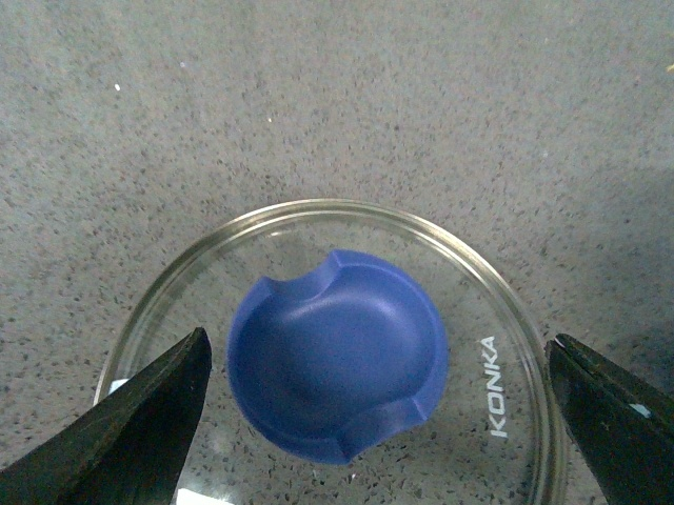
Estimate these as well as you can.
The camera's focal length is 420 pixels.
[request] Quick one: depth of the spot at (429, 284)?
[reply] around 18.1 cm
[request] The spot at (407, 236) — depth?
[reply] around 19.5 cm
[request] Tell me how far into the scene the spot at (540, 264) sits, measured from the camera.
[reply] around 19.4 cm
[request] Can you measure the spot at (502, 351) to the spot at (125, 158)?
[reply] around 20.6 cm
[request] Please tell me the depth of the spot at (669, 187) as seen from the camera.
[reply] around 22.5 cm
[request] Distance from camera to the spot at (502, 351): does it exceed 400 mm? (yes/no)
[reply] no
